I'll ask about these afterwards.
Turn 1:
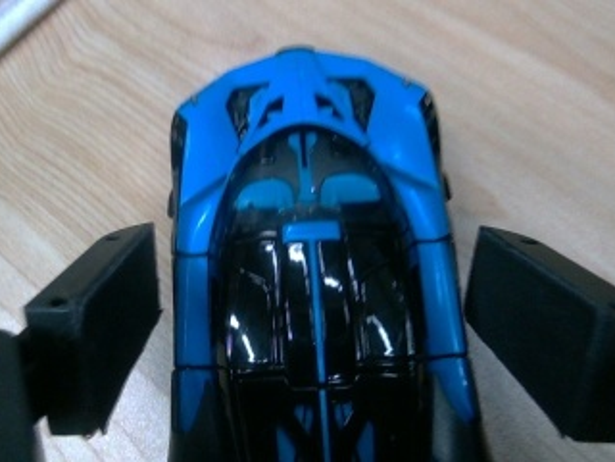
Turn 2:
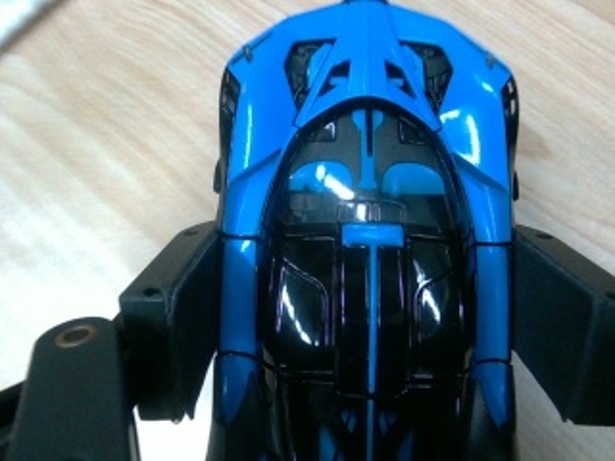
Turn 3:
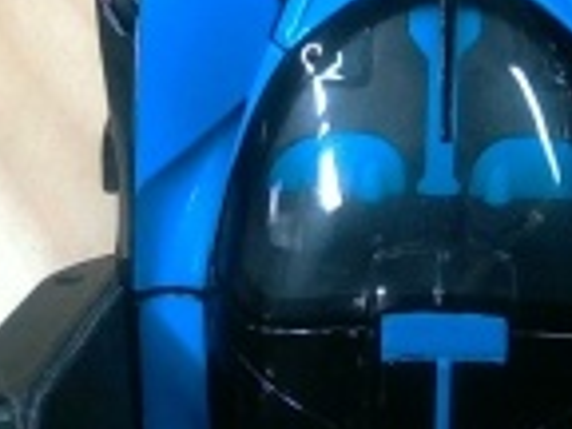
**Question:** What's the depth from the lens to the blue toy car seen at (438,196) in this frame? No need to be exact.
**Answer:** 8 cm

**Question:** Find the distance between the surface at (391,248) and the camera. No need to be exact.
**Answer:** 8 cm

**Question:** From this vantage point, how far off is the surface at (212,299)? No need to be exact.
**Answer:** 8 cm

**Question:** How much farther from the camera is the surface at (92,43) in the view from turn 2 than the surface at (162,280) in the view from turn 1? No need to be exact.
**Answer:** 5 cm

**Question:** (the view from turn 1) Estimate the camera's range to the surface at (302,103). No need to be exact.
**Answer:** 9 cm

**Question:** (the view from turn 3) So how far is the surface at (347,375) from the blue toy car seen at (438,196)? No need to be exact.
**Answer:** 2 cm

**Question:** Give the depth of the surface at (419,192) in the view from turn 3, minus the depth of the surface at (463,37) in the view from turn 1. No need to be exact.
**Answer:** -7 cm

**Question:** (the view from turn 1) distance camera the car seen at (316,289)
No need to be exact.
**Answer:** 8 cm

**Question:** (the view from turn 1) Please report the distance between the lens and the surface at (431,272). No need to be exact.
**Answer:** 8 cm

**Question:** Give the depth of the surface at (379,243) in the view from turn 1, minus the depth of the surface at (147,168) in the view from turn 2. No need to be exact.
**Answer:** -5 cm

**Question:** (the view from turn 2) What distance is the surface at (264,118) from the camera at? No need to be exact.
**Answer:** 8 cm

